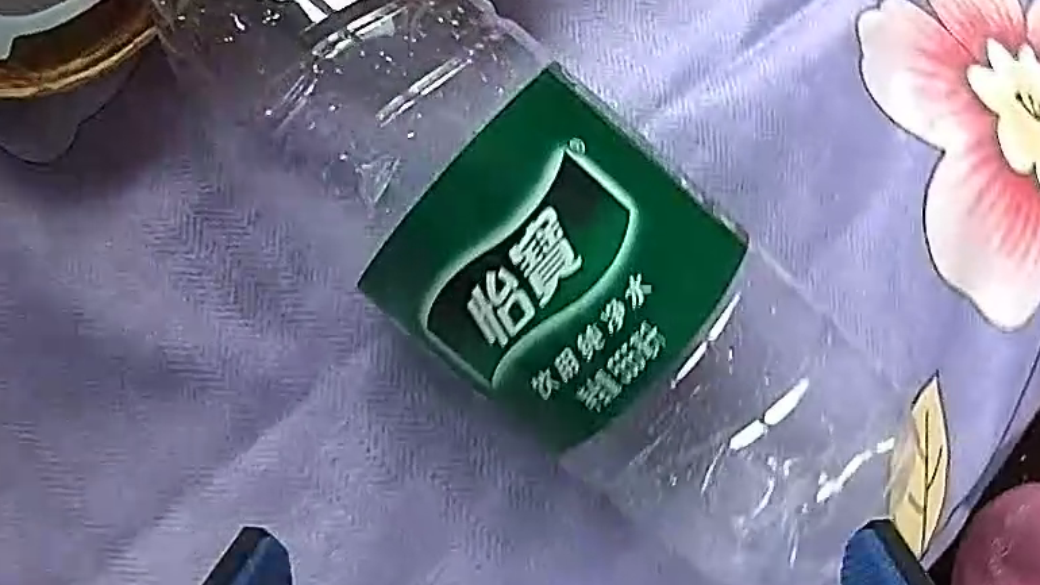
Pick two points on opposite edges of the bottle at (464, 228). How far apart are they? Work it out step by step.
Physical span ≈ 5.8 cm
Endpoints: (388, 313), (588, 93)
Apparent span = sqrt((588 - 388)^2 + (313 - 93)^2) = 297 px
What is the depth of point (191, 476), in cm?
17.8
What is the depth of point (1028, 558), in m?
0.535
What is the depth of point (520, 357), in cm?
15.4
